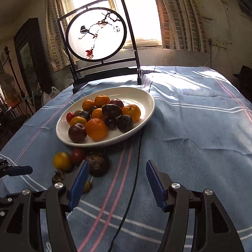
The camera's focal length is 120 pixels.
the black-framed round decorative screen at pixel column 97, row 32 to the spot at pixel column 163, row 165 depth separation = 10.0 inches
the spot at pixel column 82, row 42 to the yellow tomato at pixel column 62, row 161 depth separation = 10.7 inches
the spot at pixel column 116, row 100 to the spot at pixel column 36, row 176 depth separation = 3.8 inches
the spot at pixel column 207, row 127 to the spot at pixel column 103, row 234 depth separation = 4.6 inches
